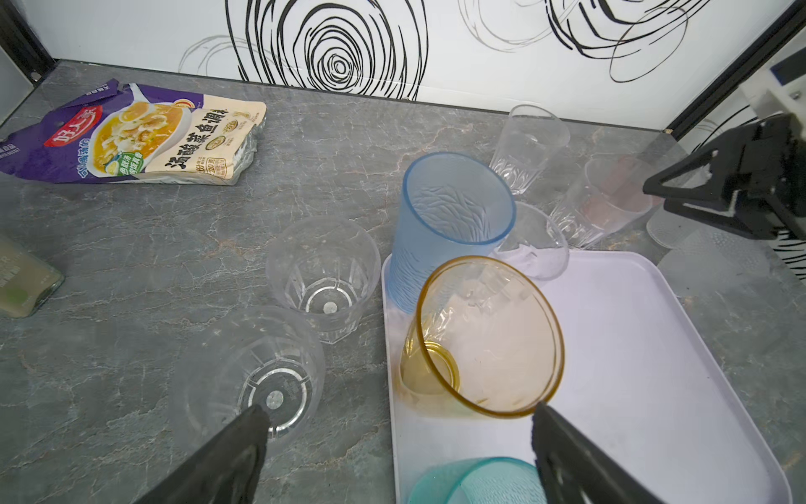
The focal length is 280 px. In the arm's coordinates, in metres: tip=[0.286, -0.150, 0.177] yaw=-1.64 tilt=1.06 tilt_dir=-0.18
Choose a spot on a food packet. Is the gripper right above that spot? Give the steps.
Food packet: at (132, 133)
Spot straight below the gripper: (358, 436)
Gap right in the image ≈ -0.286 m
Gap up in the image ≈ 0.281 m
Image right, in the arm's axes = (cos(yaw), sin(yaw)) = (cos(-1.64), sin(-1.64)) = (-0.069, -0.998)
Image up, in the arm's axes = (-sin(yaw), cos(yaw)) = (0.998, -0.069)
Move = gap right × image right + gap up × image up = -0.286 × (-0.069, -0.998) + 0.281 × (0.998, -0.069) = (0.300, 0.266) m
Target = tip + move = (0.286, -0.150) + (0.300, 0.266) = (0.586, 0.116) m
Distance to move = √(0.300² + 0.266²) = 0.401 m
Lined up (within 0.02 m)? 0.401 ≥ 0.02, so no
